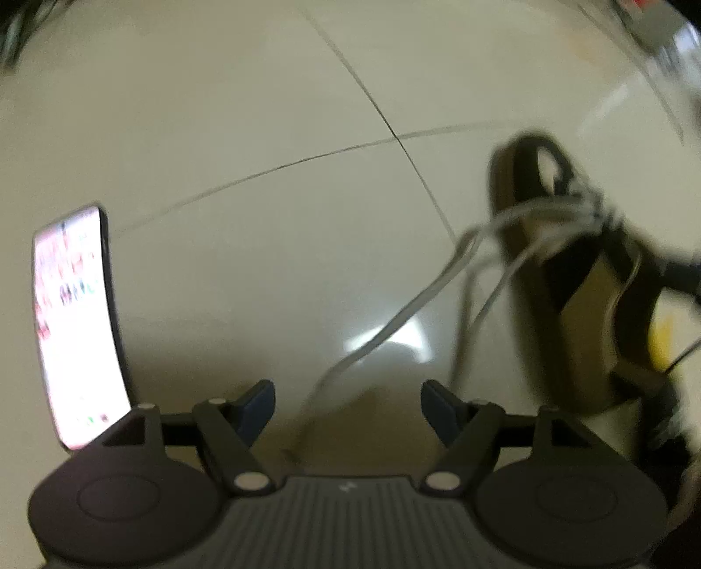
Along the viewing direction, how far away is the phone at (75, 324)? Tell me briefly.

The depth is 6.3 in.

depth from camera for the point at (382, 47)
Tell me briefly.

It's about 10.2 in away.

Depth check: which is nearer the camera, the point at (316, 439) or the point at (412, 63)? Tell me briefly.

The point at (316, 439) sits closer.

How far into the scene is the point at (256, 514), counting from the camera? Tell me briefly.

Around 2.0 in.

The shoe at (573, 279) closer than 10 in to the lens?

Yes.

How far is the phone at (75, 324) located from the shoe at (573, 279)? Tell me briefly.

My estimate is 13.1 in.

